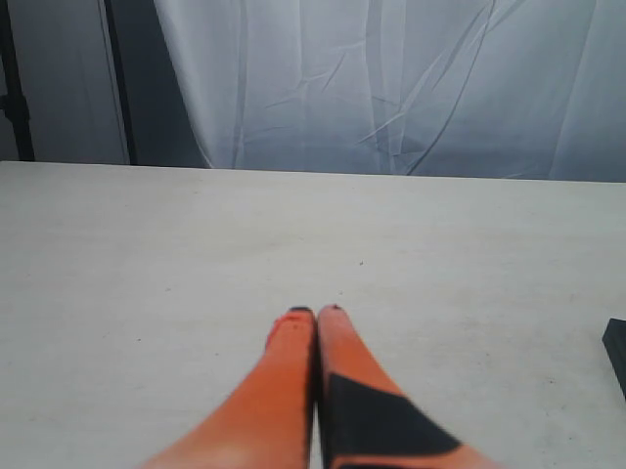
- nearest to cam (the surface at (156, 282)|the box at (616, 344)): the box at (616, 344)
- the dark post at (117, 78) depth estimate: 1031 millimeters
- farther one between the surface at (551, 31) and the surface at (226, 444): the surface at (551, 31)
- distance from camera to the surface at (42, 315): 408 millimeters
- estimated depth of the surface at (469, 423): 329 millimeters
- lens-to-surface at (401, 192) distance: 654 millimeters
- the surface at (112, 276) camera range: 460 millimeters
